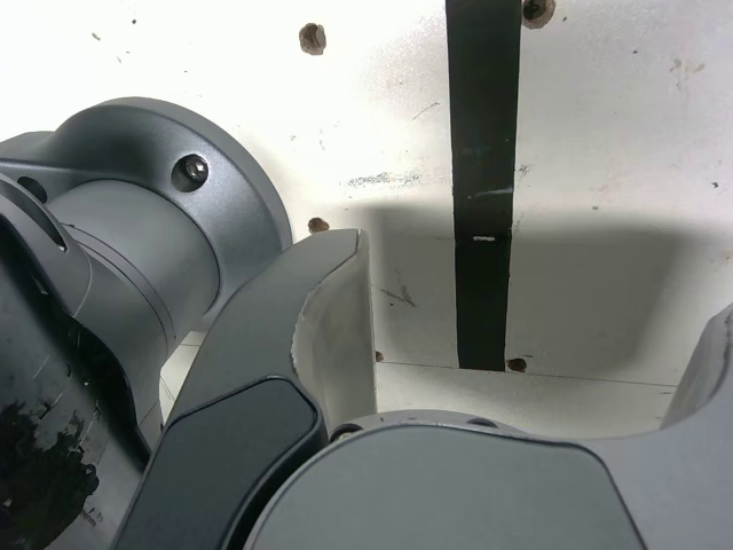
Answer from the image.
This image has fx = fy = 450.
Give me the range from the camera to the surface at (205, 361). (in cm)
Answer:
8.0cm
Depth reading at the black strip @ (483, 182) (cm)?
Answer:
15.0cm
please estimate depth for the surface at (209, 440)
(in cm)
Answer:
6.6cm
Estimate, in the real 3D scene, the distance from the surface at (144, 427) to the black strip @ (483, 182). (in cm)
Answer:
13.4cm
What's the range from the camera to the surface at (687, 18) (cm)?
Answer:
11.3cm
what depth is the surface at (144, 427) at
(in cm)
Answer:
13.7cm
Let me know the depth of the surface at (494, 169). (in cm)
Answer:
14.6cm
